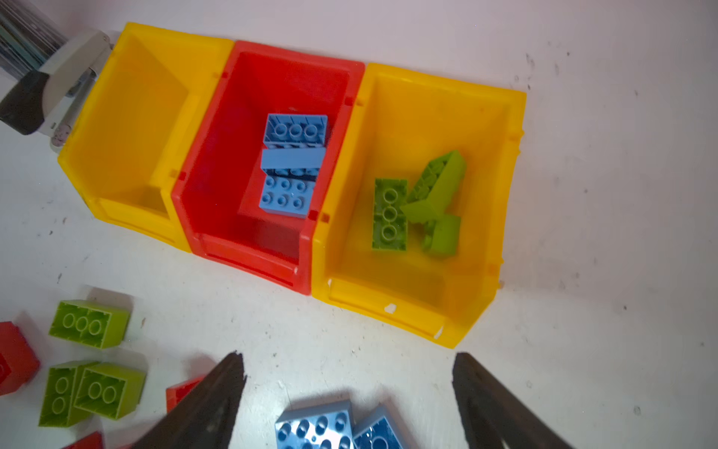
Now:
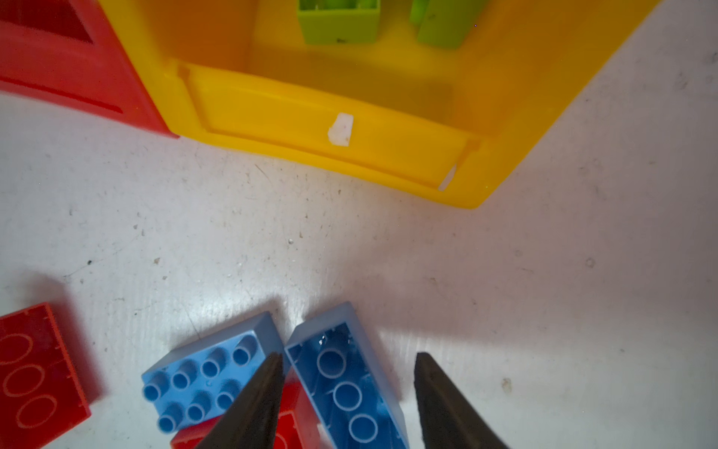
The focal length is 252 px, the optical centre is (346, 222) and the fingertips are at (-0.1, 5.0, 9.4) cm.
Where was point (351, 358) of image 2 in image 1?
[390, 443]
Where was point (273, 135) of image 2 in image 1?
[358, 304]
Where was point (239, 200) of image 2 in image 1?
[327, 324]
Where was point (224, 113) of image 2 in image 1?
[338, 292]
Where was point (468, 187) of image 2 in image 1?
[448, 338]
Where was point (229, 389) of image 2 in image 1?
[325, 446]
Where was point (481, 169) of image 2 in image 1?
[453, 332]
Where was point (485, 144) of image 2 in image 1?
[453, 322]
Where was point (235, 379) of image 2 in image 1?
[329, 441]
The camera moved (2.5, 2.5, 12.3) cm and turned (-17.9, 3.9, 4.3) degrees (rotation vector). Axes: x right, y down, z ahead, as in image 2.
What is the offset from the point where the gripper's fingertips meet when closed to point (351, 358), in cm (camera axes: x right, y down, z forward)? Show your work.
In image 1: (390, 443)
Lens distortion: small, but non-square pixels can throw off triangulation
Depth ≈ 11.4 cm
Right of the camera ≈ 0.3 cm
Down from the camera ≈ 5.7 cm
Offset = (right, down, depth) − fingertips = (0.3, 5.7, 11.4) − (-0.1, 5.0, 9.4) = (0.4, 0.7, 2.0) cm
Would closing now pinch that exact spot? maybe
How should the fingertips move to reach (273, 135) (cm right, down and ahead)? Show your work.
In image 1: (358, 304)
Lens distortion: small, but non-square pixels can throw off triangulation
Depth ≈ 9.1 cm
Right of the camera ≈ -2.6 cm
Down from the camera ≈ -2.9 cm
Offset = (right, down, depth) − fingertips = (-2.6, -2.9, 9.1) − (-0.1, 5.0, 9.4) = (-2.5, -7.9, -0.3) cm
Would closing now pinch that exact spot? no
